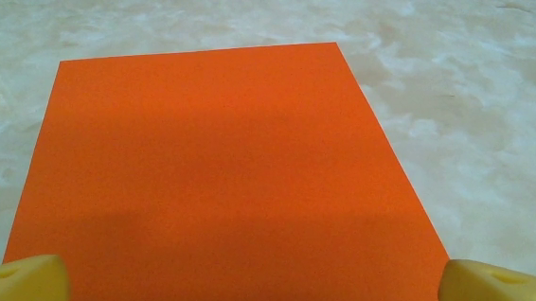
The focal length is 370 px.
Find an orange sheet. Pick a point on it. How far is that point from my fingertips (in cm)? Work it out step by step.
Where the fingertips would meet: at (253, 277), depth: about 9.4 cm
Orange sheet: at (222, 195), depth: about 18.5 cm
Ahead = object depth - fingertip depth = 18.5 - 9.4 = 9.1 cm
Right of the fingertips: about -1.5 cm
Down from the fingertips: about -0.7 cm
Total distance = sqrt(ahead^2 + right^2 + down^2) = sqrt(9.1^2 + (-1.5)^2 + (-0.7)^2) = 9.2 cm
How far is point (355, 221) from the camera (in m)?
0.178
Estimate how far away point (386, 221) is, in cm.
17.8
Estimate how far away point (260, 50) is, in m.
0.267
